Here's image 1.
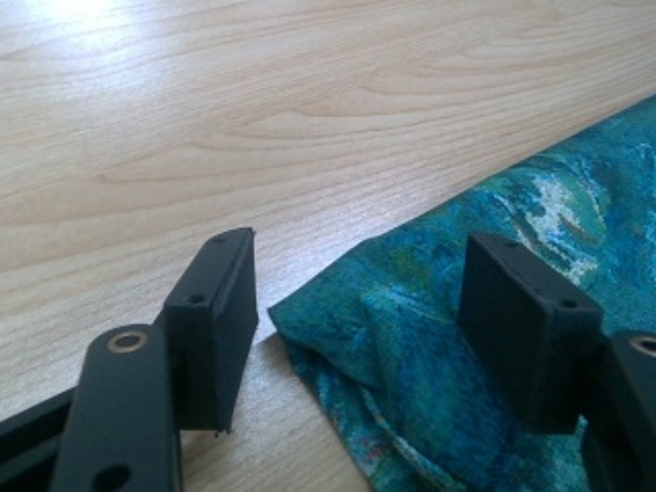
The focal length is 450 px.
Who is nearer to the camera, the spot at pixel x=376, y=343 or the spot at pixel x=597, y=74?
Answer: the spot at pixel x=376, y=343
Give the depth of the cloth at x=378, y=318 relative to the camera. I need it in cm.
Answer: 9.3 centimetres
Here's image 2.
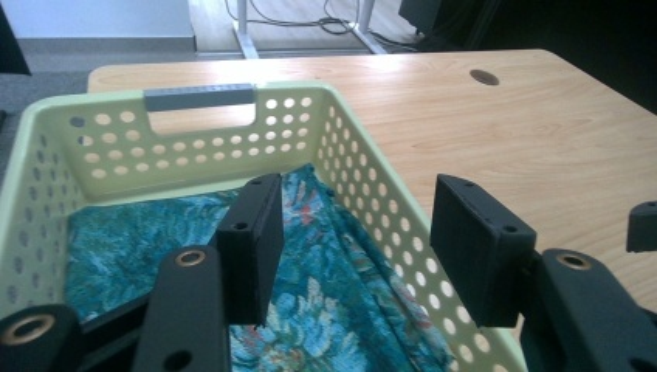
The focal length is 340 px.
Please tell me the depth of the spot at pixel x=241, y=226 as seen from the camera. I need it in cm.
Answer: 7.8 centimetres
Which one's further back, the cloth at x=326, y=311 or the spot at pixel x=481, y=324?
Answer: the cloth at x=326, y=311
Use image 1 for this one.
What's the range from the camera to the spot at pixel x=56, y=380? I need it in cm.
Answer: 9.1 centimetres
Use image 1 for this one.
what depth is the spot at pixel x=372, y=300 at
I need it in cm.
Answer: 9.5 centimetres
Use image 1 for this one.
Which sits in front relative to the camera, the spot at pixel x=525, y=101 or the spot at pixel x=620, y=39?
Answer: the spot at pixel x=525, y=101
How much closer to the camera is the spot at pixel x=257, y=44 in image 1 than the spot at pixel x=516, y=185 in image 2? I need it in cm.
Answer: 20.3 centimetres
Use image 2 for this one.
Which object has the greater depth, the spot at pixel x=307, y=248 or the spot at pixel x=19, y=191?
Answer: the spot at pixel x=307, y=248
